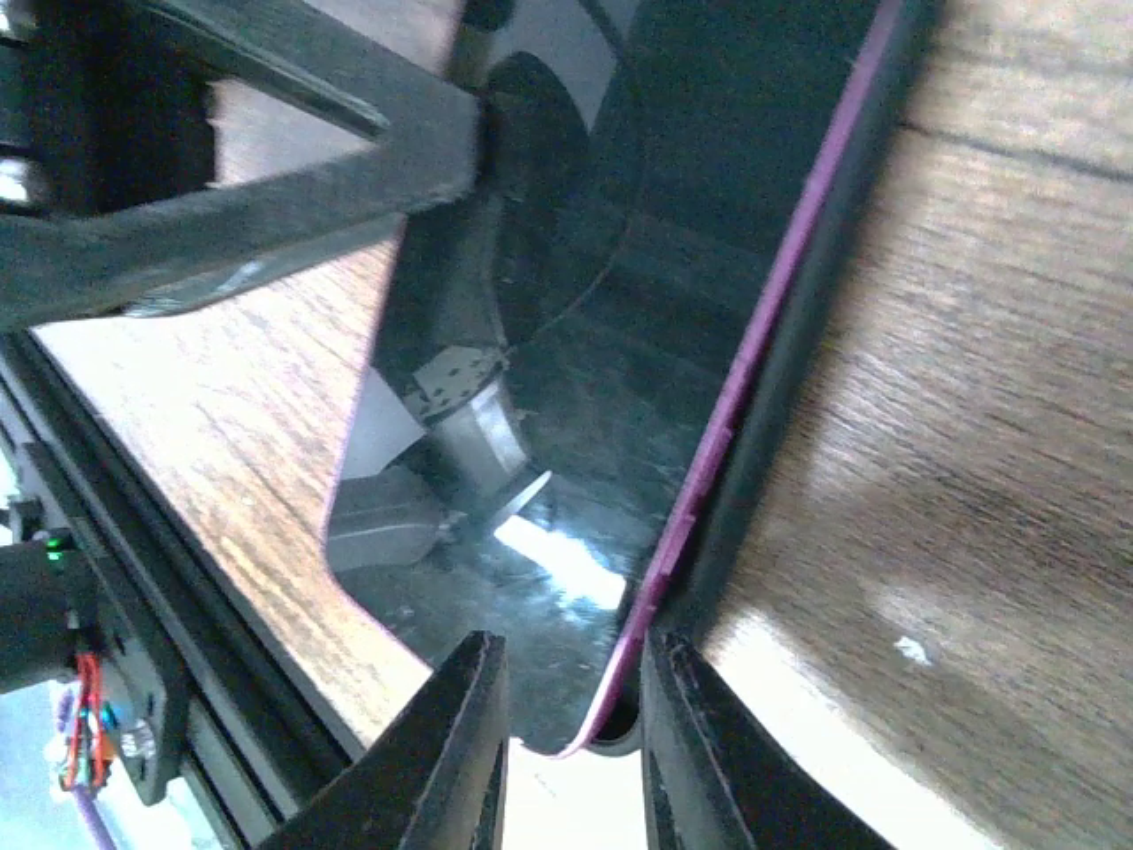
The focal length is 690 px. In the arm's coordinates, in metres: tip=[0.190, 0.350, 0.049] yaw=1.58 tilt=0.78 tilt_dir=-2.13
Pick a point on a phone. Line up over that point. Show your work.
Phone: pixel (599, 328)
Where the gripper would land: (671, 627)
Offset right in the image: about -0.011 m
Offset up in the image: about 0.049 m
Image right, in the arm's axes = (cos(yaw), sin(yaw)) = (cos(1.58), sin(1.58)) = (-0.009, 1.000)
Image up, in the arm's axes = (-sin(yaw), cos(yaw)) = (-1.000, -0.009)
Move = offset right * image right + offset up * image up = -0.011 * (-0.009, 1.000) + 0.049 * (-1.000, -0.009) = (-0.049, -0.011) m
Goal = tip + move = (0.190, 0.350) + (-0.049, -0.011) = (0.141, 0.339) m
Distance to move = sqrt((-0.049)^2 + (-0.011)^2) = 0.050 m
Lined up before the move (within 0.02 m)? 0.050 >= 0.02, so no
